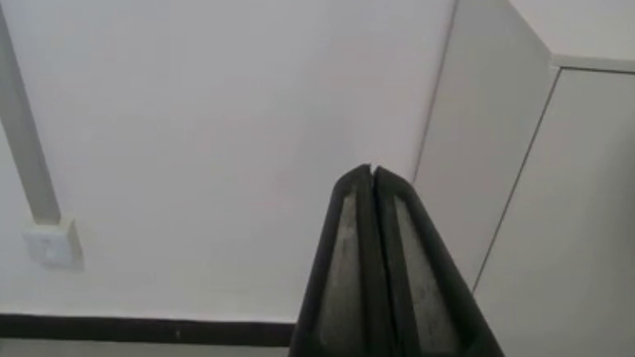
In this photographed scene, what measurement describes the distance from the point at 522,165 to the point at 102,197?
22.42 inches

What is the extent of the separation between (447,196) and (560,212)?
16.4cm

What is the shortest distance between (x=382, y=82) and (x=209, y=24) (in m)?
0.21

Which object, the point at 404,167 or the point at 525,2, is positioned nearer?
the point at 525,2

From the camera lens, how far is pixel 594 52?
14.67 inches

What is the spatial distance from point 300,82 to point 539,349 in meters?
0.41

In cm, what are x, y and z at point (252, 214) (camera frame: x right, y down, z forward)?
(-9.3, 5.2, 78.1)

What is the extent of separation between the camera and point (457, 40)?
597mm

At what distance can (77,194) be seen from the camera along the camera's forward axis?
0.75 metres

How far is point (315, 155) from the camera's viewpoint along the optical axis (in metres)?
0.72

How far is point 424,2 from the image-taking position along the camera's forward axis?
60.5 cm

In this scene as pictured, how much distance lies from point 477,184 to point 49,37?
0.49 meters

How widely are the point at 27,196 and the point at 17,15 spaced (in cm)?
24.3

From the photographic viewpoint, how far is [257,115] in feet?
2.25

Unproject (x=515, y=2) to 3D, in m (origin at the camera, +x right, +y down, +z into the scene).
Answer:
(0.163, -0.145, 0.454)

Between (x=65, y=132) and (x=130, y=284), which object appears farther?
(x=130, y=284)

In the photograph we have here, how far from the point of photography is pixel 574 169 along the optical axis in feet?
1.38

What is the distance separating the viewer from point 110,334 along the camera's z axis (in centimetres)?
92.5

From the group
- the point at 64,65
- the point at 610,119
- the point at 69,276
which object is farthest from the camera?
the point at 69,276

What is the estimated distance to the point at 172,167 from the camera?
28.73 inches

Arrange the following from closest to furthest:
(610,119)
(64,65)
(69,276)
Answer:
(610,119) → (64,65) → (69,276)

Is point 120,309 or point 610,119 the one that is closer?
point 610,119

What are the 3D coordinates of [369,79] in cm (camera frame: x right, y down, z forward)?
(6.1, -11.8, 65.8)
